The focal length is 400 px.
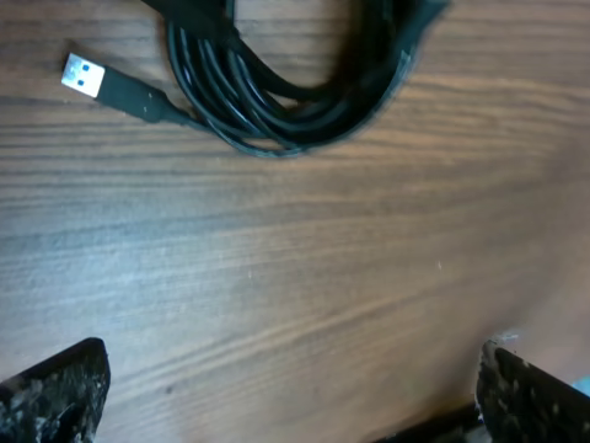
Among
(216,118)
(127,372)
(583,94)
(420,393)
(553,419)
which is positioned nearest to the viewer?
(553,419)

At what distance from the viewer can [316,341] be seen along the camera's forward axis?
29.7 cm

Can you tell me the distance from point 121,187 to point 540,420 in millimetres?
177

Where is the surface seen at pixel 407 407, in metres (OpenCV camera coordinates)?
(0.116, 0.192, 0.408)

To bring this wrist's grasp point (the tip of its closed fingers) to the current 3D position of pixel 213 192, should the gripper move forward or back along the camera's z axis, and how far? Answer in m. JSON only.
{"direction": "forward", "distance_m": 0.110}

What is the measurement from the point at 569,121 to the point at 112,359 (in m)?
0.35

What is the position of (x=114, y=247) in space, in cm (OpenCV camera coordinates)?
(-8.9, 1.3, 19.9)

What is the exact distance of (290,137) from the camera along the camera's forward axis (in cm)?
18.2

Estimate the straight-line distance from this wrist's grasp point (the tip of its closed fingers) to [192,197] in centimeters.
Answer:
12.7

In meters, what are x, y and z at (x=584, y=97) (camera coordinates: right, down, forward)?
(0.208, -0.089, 0.282)

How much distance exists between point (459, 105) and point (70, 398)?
240 millimetres

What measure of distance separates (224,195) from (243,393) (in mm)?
163

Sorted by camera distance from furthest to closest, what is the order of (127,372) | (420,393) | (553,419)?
(420,393)
(127,372)
(553,419)

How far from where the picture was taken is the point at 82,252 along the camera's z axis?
0.634ft

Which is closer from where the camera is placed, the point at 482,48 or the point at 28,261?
the point at 28,261

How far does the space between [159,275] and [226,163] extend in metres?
0.07

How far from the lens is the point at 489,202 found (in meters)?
0.30

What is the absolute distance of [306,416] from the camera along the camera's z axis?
1.120 ft

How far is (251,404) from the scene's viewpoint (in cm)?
30.3

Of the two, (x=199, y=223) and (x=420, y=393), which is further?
(x=420, y=393)

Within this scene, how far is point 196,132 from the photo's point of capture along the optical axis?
0.612ft

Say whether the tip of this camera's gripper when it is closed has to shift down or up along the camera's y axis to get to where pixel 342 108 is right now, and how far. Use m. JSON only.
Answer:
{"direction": "up", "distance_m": 0.086}

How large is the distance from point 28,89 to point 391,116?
173mm

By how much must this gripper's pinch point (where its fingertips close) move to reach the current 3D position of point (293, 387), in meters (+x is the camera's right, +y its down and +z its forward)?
(-0.002, 0.096, 0.217)

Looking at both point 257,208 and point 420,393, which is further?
point 420,393

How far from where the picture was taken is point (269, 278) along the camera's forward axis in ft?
0.81

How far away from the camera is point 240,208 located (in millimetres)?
216
